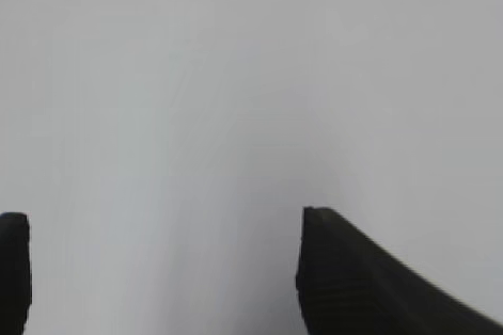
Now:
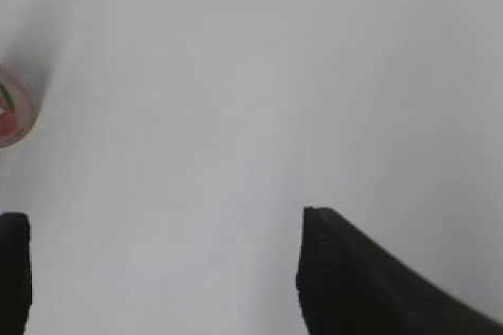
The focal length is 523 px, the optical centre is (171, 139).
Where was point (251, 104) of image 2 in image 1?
[81, 58]
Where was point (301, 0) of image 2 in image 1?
out of view
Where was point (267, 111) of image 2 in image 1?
[96, 65]
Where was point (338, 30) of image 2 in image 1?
out of view
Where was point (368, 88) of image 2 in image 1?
[188, 44]
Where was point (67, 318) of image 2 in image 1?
out of view
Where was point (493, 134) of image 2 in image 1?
[289, 82]
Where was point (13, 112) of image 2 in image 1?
out of view
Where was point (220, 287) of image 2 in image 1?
[49, 231]
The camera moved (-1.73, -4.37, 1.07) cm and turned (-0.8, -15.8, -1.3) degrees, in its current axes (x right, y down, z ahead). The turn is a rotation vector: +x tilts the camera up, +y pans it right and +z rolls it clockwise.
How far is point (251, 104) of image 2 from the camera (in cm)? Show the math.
Same point in image 1: (81, 58)
Lens distortion: small
Corrected for the turn = (81, 58) rotated by (0.8, 15.8, 1.3) degrees = (228, 51)
Shift in y = 51 - 104 = -53 px
Pixels from centre = 51 - 139 = -88 px
Depth = (focal length · move down - pixels from centre · move ahead) / shift = (523 · (-4.37) - (-88) · 1.07) / (-53) = (-2285.51 - (-94.16)) / (-53) = -2191.35 / (-53) = 41.3 cm
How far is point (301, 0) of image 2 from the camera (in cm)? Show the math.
Same point in image 1: out of view, so can't triangulate
Estimated depth ≈ 45.3 cm
